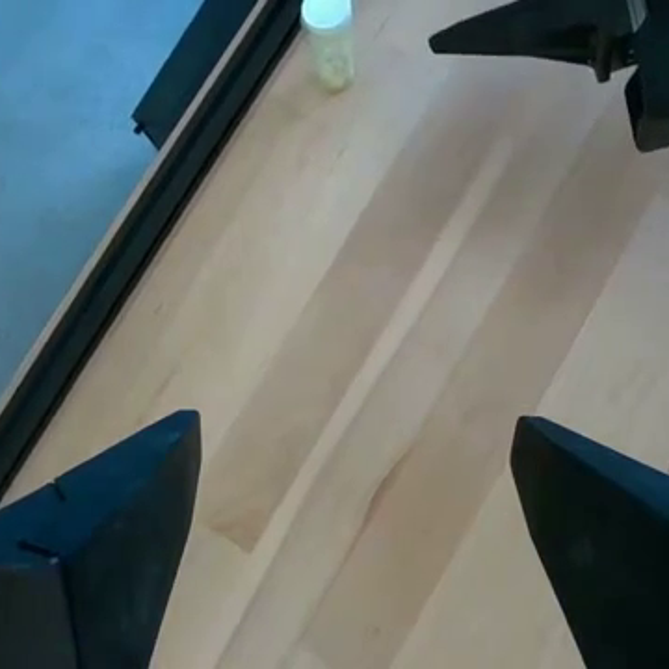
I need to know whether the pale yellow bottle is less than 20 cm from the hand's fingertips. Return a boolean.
false
